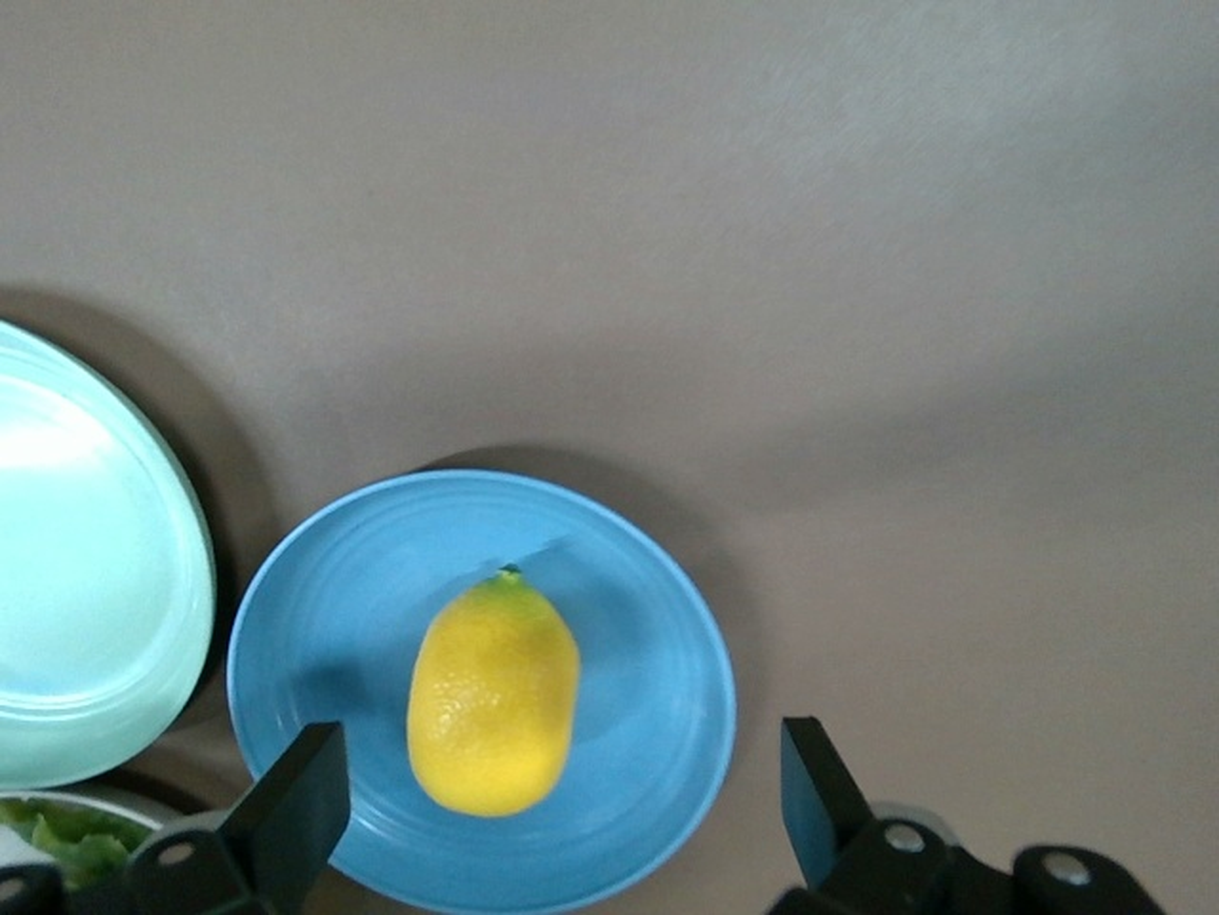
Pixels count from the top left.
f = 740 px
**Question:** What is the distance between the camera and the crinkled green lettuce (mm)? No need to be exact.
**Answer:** Approximately 321 mm

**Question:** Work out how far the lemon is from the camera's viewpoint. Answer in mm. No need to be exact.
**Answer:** Approximately 244 mm

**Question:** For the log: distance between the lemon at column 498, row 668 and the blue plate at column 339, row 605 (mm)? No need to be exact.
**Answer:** Approximately 85 mm

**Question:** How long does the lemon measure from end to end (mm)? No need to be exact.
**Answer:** Approximately 86 mm

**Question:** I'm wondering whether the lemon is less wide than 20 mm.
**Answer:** No

